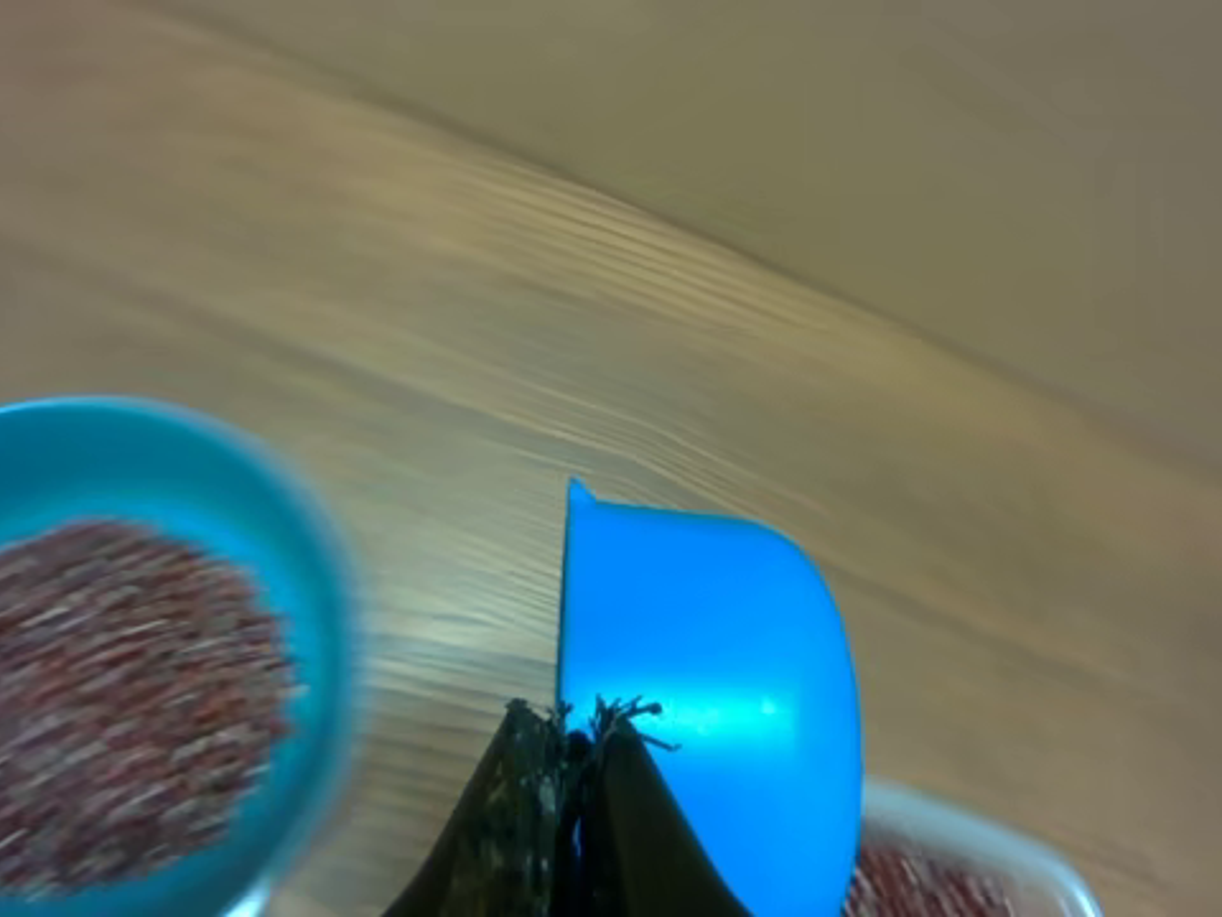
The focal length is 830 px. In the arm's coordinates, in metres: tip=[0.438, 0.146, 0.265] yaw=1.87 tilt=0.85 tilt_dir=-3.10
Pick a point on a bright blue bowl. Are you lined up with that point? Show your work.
Bright blue bowl: pixel (26, 467)
Spot straight below the gripper: (410, 777)
Offset right in the picture ~ -0.139 m
Offset up in the picture ~ 0.093 m
Picture right, in the arm's axes = (cos(yaw), sin(yaw)) = (cos(1.87), sin(1.87)) = (-0.295, 0.956)
Picture up, in the arm's axes = (-sin(yaw), cos(yaw)) = (-0.956, -0.295)
Move = offset right * picture right + offset up * picture up = -0.139 * (-0.295, 0.956) + 0.093 * (-0.956, -0.295) = (-0.048, -0.160) m
New position = tip + move = (0.438, 0.146) + (-0.048, -0.160) = (0.390, -0.014) m
Distance to move = sqrt((-0.048)**2 + (-0.160)**2) = 0.167 m
Lined up (within 0.02 m)? 0.167 >= 0.02, so no
